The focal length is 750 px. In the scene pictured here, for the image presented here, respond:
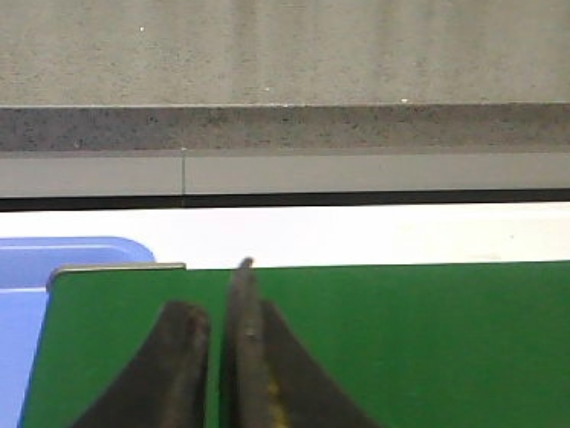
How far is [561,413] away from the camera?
1.182ft

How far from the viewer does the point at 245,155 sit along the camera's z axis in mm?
613

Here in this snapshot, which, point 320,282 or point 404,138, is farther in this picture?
point 404,138

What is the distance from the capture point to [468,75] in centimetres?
66.0

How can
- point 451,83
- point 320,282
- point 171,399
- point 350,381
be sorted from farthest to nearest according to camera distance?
point 451,83 > point 320,282 > point 350,381 > point 171,399

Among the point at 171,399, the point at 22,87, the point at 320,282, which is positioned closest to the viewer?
the point at 171,399

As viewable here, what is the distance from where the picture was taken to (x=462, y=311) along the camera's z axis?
1.375 ft

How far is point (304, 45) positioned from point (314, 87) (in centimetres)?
11.4

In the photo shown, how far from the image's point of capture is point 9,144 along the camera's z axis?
1.904ft

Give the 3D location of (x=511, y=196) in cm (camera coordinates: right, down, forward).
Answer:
(19.3, -1.6, 66.4)

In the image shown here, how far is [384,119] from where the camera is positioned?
0.60 m

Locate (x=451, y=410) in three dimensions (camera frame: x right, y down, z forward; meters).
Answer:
(0.076, 0.090, 0.358)

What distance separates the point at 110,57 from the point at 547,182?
399mm

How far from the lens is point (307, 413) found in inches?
3.25

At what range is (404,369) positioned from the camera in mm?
379

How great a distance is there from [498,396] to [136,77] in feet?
1.31

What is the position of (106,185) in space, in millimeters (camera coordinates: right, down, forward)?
(-150, -24, 618)

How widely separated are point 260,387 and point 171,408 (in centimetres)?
1.1

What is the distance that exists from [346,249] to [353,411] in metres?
0.51

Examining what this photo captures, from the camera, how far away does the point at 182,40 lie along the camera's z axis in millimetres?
718

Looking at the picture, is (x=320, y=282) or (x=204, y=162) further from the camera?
(x=204, y=162)

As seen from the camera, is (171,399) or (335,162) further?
(335,162)

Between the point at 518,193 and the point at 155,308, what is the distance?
379 millimetres
